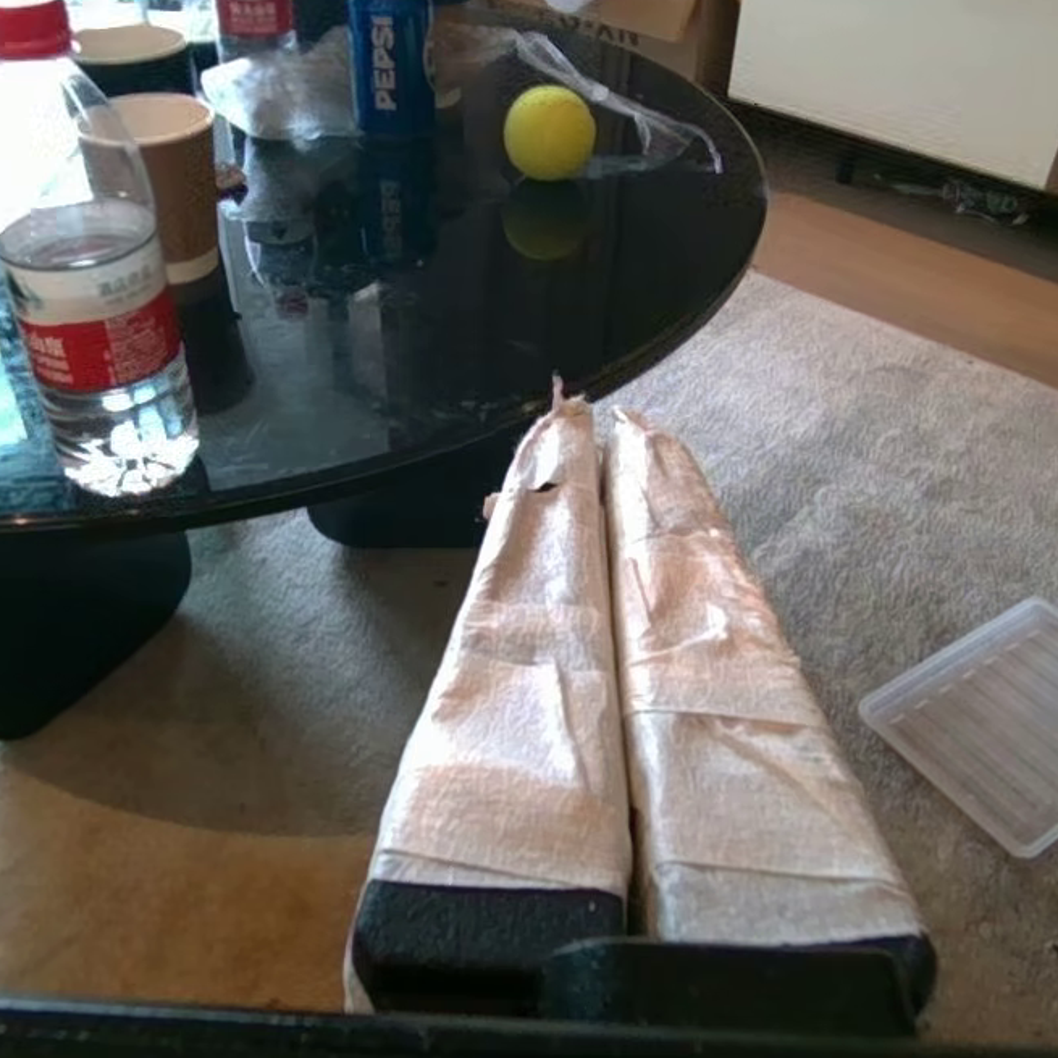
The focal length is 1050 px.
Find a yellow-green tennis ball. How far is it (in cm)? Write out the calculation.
Pixel: (549, 126)
Edge pixels: (549, 84), (549, 180)
Size in pixels = 180 - 84 = 96 px
True size ~ 6.7 cm
Distance = focal length * true size / size in pixels = 1050 * 6.7 / 96 = 73.3 cm
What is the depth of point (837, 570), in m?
1.102
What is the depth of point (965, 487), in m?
1.213
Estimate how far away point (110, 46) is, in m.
0.703
